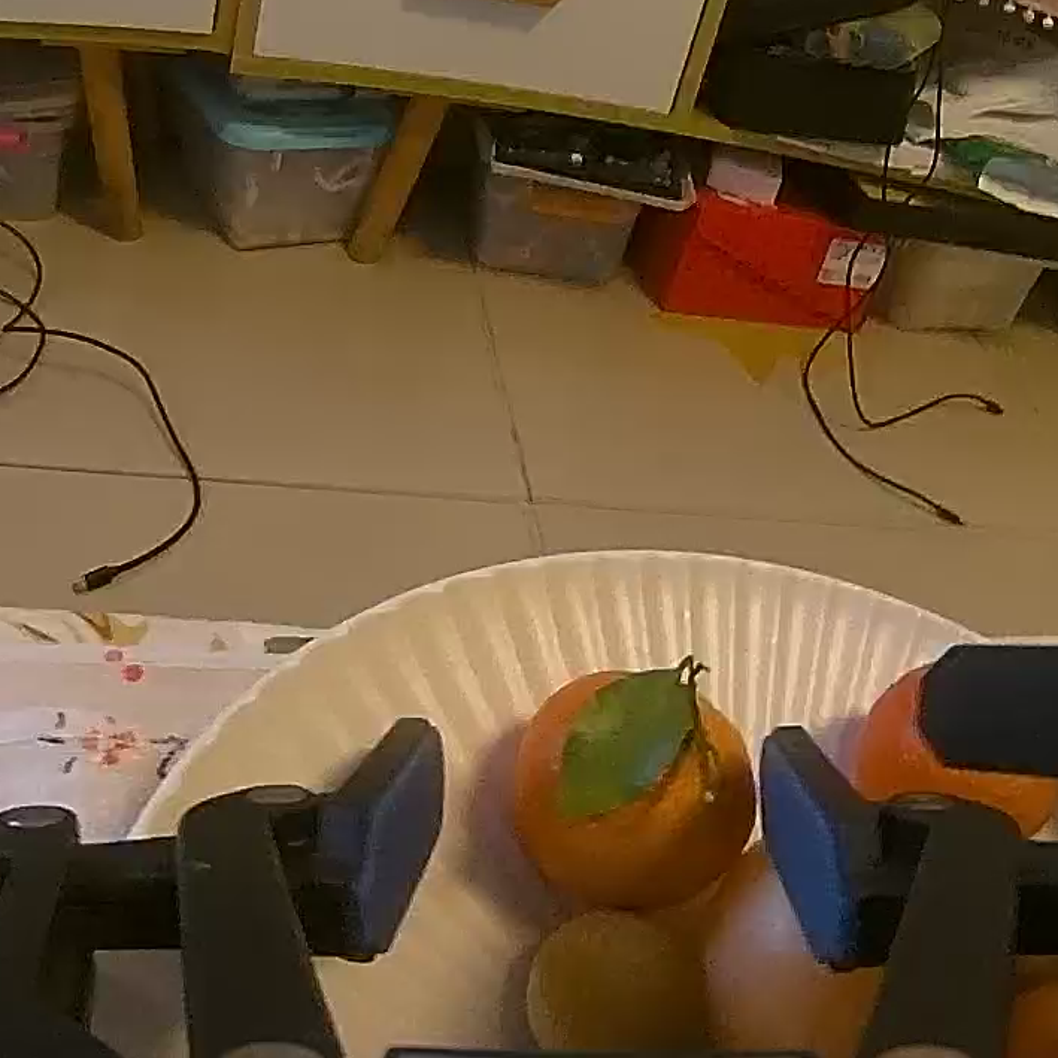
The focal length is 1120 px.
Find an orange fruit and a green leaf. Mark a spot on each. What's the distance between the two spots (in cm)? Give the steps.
Orange fruit: at (654, 851), depth: about 15.4 cm
Green leaf: at (637, 722), depth: about 15.8 cm
Gap across the image: about 1.8 cm
Depth gap = 15.8 - 15.4 = 0.4 cm
Total distance = sqrt(gap across the image^2 + depth gap^2) = sqrt(1.8^2 + 0.4^2) = 1.8 cm
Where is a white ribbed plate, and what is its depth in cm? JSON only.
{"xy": [796, 648], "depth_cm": 20.9}
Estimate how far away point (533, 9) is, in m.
0.832
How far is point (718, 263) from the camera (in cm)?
103.0
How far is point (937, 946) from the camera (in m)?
0.075
